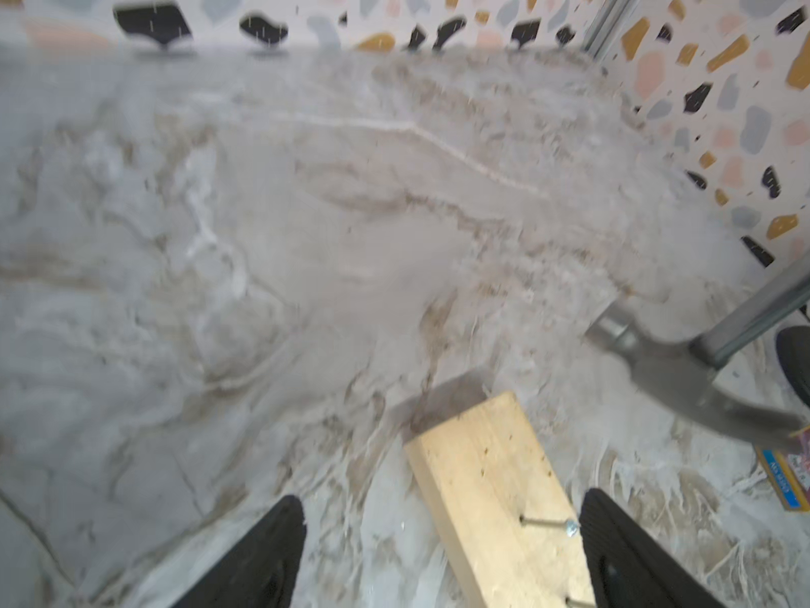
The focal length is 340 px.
- how far ahead along the gripper direction is the nail at (545, 523)
- Roughly 7.4 cm.
- how far ahead along the gripper direction is the small colourful card at (803, 469)
- Roughly 17.0 cm.
- how far ahead along the gripper direction is the wooden block at (487, 474)
- Roughly 9.0 cm.
- how much to nudge the hand left or right for the small colourful card at (803, 469)
- 35.2 cm right.
- lateral delta fingertips to the wooden block at (487, 474)
- 2.9 cm right.
- Measure how far the nail at (545, 523) sits above or below the gripper's centerline in the wrist view.
- 11.8 cm down.
